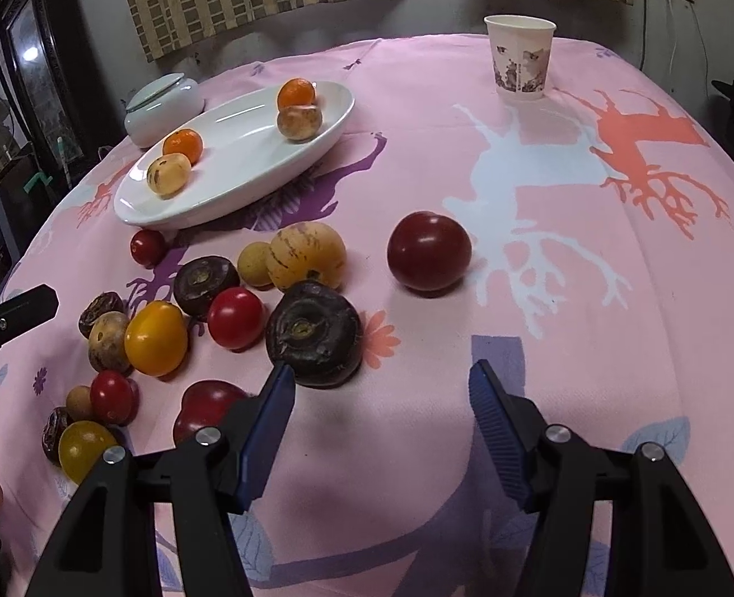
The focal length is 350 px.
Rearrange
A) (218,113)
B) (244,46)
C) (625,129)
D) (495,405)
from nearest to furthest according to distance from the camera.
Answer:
(495,405), (625,129), (218,113), (244,46)

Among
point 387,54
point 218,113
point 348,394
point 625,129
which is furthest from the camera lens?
point 387,54

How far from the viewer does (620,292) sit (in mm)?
140

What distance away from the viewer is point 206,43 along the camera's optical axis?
2.803ft

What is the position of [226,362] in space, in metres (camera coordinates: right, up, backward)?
(-0.075, -0.034, -0.171)

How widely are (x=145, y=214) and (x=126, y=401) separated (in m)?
0.187

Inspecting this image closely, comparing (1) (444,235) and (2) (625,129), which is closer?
(1) (444,235)

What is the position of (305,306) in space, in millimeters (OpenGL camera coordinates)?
(-28, -4, -153)

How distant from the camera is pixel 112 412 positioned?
14.7 cm

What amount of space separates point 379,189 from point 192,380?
6.75 inches

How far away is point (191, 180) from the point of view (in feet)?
0.969

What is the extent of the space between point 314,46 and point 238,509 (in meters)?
1.153

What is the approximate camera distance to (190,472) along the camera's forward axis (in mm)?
64

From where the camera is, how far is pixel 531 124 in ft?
0.802

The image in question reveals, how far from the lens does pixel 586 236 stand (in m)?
0.164

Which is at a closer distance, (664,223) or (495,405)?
(495,405)

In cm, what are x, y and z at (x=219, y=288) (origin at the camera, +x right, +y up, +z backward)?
(-8.3, 0.5, -18.0)

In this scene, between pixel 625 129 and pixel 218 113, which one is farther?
pixel 218 113

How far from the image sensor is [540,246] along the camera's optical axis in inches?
6.69

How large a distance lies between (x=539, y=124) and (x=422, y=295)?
20.4cm

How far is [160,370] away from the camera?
0.159 metres

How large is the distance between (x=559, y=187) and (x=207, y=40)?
124.3 centimetres

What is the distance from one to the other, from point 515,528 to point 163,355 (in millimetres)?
181
